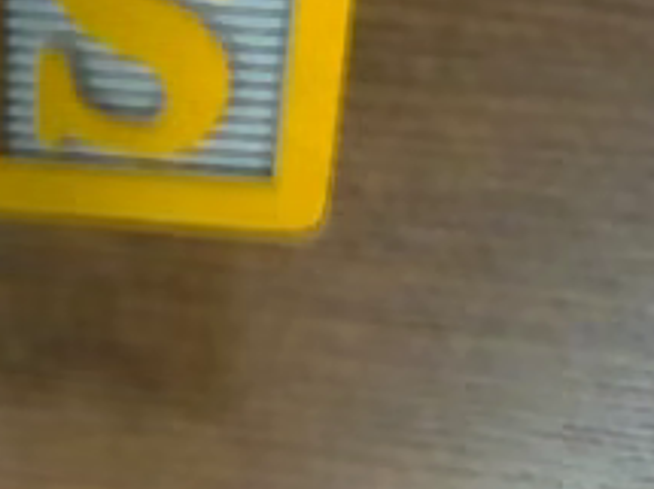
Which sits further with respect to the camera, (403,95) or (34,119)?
(403,95)

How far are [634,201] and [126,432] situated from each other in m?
0.062

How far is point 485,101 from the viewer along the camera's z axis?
108 mm

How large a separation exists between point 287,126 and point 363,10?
0.101ft

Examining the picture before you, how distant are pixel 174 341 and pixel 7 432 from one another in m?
0.024

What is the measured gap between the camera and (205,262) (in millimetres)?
111

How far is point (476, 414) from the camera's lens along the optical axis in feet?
0.387

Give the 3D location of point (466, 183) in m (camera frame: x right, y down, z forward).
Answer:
(0.014, -0.006, 0.111)

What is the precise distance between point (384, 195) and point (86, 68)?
1.70 inches

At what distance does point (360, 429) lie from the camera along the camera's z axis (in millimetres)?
118

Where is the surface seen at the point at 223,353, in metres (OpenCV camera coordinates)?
(-0.012, 0.013, 0.114)

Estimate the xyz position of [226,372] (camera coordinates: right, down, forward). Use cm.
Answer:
(-1.2, 1.5, 11.5)

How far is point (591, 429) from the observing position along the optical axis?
120 mm

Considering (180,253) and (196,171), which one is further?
(180,253)

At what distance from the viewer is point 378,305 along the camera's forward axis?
4.47 inches

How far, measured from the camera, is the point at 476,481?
120mm

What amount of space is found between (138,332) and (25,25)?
0.153ft

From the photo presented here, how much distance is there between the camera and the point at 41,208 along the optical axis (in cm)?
7.9

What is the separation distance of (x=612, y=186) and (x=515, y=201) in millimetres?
10

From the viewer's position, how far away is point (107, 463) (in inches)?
4.59
